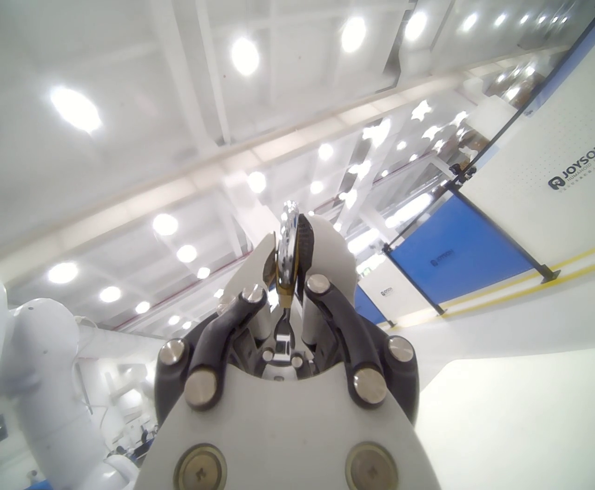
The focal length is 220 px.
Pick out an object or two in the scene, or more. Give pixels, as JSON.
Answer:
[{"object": "lock", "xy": [284, 279]}]

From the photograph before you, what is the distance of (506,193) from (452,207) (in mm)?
503

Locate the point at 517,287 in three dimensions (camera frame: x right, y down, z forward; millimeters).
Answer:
(2161, 485, 2015)

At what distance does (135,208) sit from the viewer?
270.5 centimetres

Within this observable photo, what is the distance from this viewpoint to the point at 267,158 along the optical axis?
3100mm

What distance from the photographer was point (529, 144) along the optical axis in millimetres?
1464

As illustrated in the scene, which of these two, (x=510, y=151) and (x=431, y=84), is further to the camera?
(x=431, y=84)

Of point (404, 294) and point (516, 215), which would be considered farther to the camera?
point (404, 294)

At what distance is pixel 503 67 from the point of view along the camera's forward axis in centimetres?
466.5

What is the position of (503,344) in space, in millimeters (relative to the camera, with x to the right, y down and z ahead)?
(1563, 794, 1547)

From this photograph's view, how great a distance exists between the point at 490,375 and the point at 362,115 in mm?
3968

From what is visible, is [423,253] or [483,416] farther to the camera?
[423,253]

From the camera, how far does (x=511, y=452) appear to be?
0.840ft

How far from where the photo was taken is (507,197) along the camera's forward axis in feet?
5.79

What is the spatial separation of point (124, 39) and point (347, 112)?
3.02m

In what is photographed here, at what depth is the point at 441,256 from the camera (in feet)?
8.59

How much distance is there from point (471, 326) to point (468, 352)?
44.1cm

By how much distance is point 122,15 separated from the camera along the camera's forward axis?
1.90m
